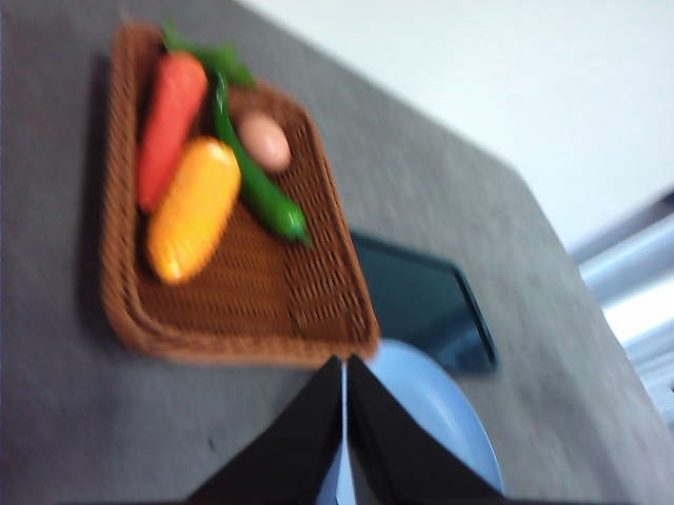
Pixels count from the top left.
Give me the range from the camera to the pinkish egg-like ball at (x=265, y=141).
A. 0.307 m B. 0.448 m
B

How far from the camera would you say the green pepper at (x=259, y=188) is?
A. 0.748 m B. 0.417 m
B

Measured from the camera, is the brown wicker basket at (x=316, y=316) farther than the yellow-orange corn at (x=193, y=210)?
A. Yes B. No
A

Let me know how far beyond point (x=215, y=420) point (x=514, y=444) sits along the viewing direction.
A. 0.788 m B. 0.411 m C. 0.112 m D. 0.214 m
D

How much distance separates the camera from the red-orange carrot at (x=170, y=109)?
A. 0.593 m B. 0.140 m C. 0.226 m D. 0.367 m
D

